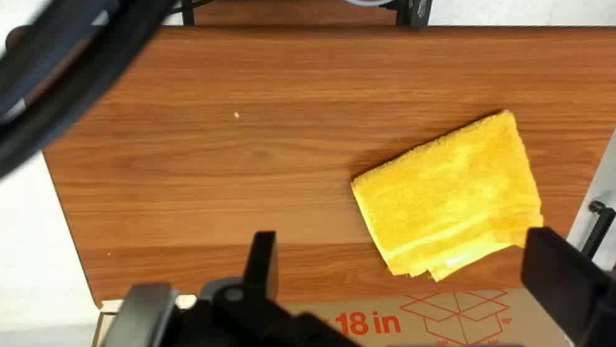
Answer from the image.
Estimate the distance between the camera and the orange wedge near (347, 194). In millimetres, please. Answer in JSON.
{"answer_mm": null}
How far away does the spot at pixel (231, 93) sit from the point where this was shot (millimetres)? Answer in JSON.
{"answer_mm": 442}
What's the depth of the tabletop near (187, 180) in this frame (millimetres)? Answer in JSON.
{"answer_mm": 493}
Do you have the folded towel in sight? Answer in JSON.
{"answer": true}
